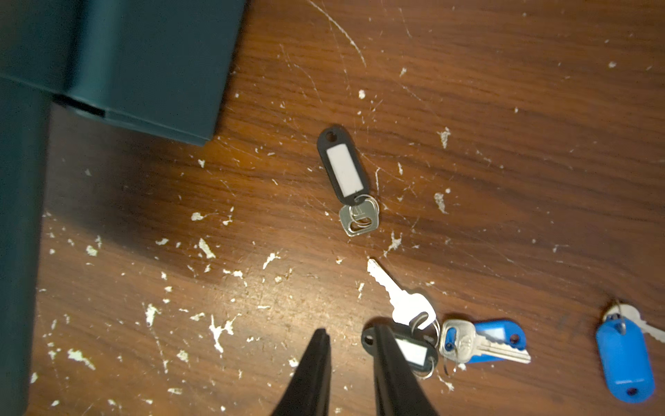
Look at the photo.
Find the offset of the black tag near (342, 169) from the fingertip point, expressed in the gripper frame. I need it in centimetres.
right: 0.2, up: 4.0, forward: 8.9
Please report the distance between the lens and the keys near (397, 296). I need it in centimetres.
15.8
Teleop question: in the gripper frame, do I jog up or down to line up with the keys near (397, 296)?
down
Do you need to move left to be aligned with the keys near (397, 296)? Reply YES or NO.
NO
